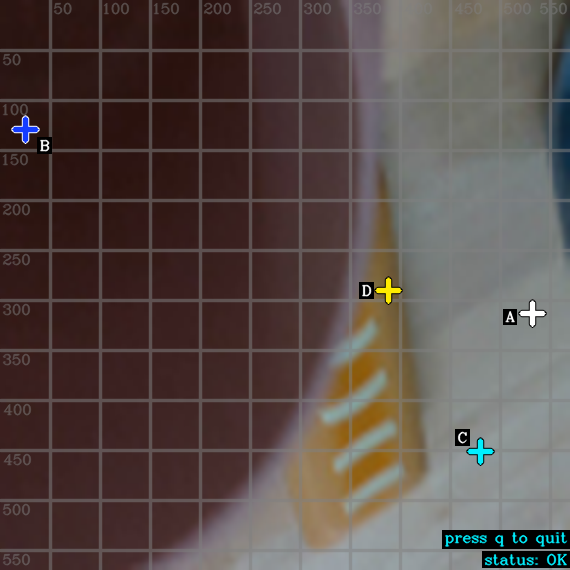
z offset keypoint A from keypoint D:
46mm.
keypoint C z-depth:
280mm.
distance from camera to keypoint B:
148mm.
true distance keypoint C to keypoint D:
95mm.
